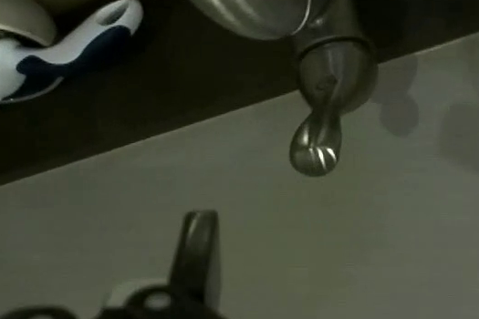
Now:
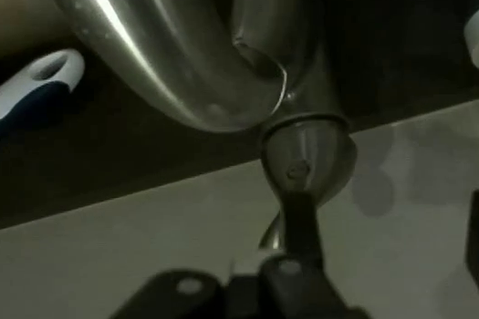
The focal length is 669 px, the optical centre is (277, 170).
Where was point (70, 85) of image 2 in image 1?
[131, 29]
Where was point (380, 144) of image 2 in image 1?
[405, 71]
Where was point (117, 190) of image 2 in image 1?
[173, 122]
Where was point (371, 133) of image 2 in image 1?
[398, 62]
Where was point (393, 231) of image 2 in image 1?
[416, 148]
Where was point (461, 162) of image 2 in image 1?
[476, 84]
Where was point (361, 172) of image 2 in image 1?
[388, 98]
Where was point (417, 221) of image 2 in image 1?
[437, 137]
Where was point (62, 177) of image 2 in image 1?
[125, 113]
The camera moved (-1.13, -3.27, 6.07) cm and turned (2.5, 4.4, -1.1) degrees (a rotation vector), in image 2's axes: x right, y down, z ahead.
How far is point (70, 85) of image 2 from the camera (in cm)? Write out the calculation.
Match in image 1: (131, 29)
Lens distortion: small
Without the rotation = (131, 29) rotated by (-2.5, -4.4, 1.1) degrees = (80, 53)
Shift in y = 53 − 85 = -32 px
Pixels from centre = 53 − 170 = -117 px
Depth = (focal length × move down − pixels from centre × move ahead) / shift = (669 × (-3.27) − (-117) × 6.07) / (-32) = (-2187.63 − (-710.19)) / (-32) = -1477.44 / (-32) = 46.2 cm
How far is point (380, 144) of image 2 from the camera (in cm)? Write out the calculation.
Match in image 1: (405, 71)
Lens distortion: small
Without the rotation = (405, 71) rotated by (-2.5, -4.4, 1.1) degrees = (353, 104)
Shift in y = 104 − 144 = -40 px
Pixels from centre = 104 − 170 = -66 px
Depth = (focal length × move down − pixels from centre × move ahead) / shift = (669 × (-3.27) − (-66) × 6.07) / (-40) = (-2187.63 − (-400.62)) / (-40) = -1787.01 / (-40) = 44.7 cm
